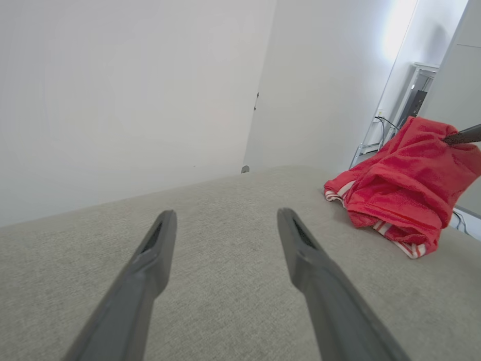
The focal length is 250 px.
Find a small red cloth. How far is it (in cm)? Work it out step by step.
Pixel: (398, 191)
Opposite edges: (373, 227), (444, 124)
Apparent size = √((444 − 373)² + (227 − 124)²) = 125 px
Physical size ≈ 18.1 cm
Depth = focal length × physical size / apparent size = 250 × 18.1 / 125 = 36.2 cm
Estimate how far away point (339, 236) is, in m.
0.314
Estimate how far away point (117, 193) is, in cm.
49.3
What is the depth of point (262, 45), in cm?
58.9
